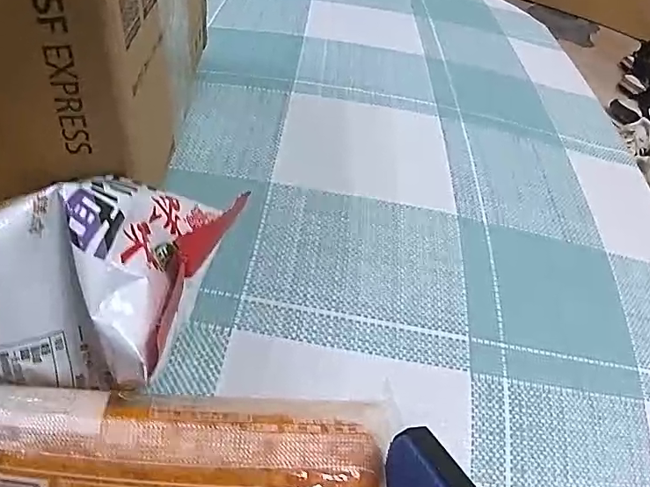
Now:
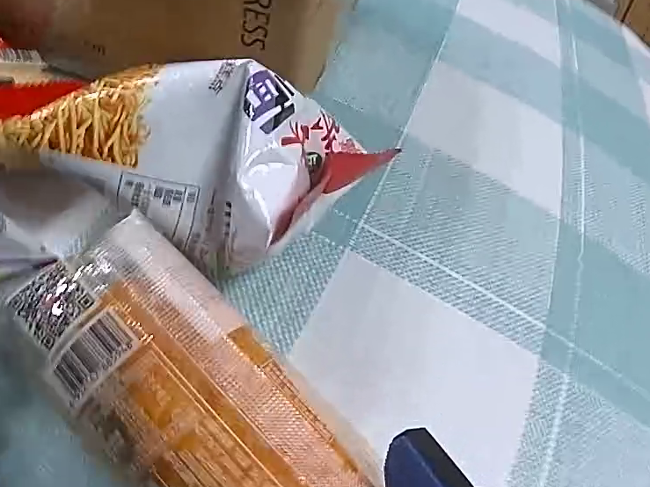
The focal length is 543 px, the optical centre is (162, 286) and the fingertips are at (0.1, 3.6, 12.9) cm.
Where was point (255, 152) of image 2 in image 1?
[99, 282]
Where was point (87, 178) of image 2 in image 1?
out of view
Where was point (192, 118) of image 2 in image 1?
[26, 268]
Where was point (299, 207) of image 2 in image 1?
[165, 314]
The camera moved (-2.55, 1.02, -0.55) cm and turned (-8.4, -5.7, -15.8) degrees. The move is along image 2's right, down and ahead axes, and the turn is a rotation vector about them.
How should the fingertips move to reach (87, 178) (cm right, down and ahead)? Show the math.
Match in image 1: out of view, so can't triangulate
Estimated depth ≈ 14.6 cm
Right of the camera = (x - centre x) × depth / focal length = (87 - 162) × 14.6 / 543 = -2.0 cm
Down from the camera = (y - centre y) × depth / focal length = (178 - 286) × 14.6 / 543 = -2.9 cm
From the fingertips = (right, down, depth) - fingertips = (-2.0, -2.9, 14.6) - (0.1, 3.6, 12.9) = (-2.1, -6.5, 1.7) cm
Would the fingertips close on that exact spot? no
